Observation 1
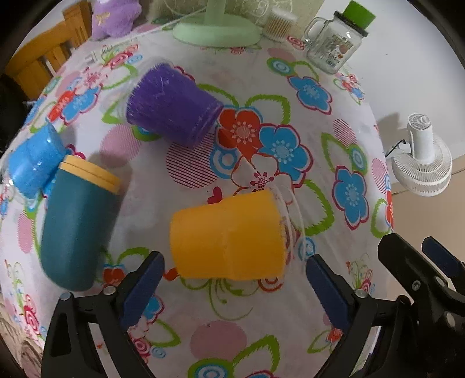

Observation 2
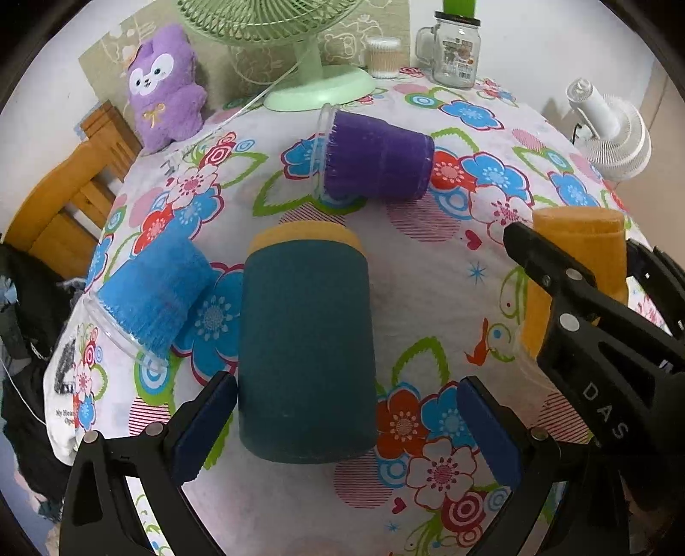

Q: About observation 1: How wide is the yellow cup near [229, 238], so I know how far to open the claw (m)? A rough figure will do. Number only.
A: 0.06
